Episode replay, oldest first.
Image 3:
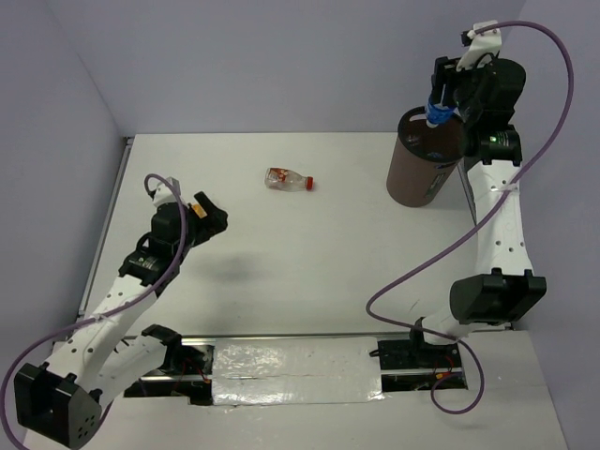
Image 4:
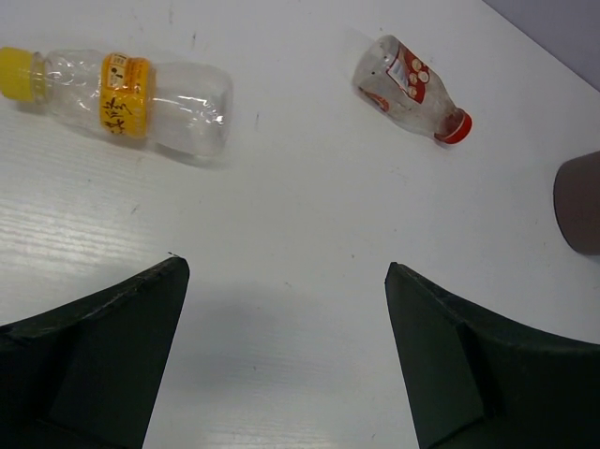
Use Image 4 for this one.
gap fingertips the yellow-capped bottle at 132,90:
17.1 cm
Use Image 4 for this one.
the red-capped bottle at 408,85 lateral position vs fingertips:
Right by 11.5 cm
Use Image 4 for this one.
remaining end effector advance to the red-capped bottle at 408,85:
26.9 cm
